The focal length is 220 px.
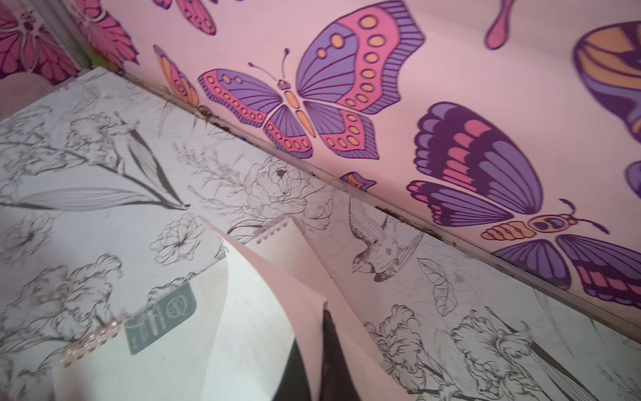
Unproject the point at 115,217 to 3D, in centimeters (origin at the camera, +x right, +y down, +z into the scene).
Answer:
(-25.4, 2.5, 28.7)

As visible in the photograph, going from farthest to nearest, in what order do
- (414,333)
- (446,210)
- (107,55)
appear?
(107,55) → (446,210) → (414,333)

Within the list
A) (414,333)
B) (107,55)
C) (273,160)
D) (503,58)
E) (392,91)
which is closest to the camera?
(503,58)

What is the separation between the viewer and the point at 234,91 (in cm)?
34.3

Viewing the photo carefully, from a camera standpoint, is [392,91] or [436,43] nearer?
[436,43]

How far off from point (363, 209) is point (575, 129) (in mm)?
213

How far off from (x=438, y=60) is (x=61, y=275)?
44.0cm

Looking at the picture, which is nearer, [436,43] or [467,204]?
[436,43]

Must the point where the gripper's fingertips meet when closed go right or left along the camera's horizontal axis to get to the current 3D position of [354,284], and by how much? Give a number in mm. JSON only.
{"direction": "right", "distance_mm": 47}

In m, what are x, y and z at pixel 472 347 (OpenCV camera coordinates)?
(0.177, 0.158, 0.253)

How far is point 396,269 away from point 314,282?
107mm

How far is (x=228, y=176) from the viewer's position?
331 mm

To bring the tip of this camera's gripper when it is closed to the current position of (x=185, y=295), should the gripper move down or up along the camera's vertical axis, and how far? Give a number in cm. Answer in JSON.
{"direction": "down", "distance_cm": 4.9}

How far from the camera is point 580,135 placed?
187mm

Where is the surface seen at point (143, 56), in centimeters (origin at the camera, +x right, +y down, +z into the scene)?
(-29.4, -22.5, 38.6)

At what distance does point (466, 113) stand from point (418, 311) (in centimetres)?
20.9

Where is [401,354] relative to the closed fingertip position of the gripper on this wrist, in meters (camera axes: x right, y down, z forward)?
(0.094, 0.108, 0.148)

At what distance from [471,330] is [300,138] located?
0.318m

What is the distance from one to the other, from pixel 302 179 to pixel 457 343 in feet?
0.878

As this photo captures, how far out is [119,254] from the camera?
0.266 meters

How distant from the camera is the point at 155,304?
0.239m

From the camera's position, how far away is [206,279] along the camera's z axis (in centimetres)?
25.5

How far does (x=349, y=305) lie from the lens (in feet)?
0.863

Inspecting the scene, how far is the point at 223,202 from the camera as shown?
12.20 inches

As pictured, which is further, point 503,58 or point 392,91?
point 392,91

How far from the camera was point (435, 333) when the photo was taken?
0.840ft

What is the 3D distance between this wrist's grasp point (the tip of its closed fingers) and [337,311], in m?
0.177
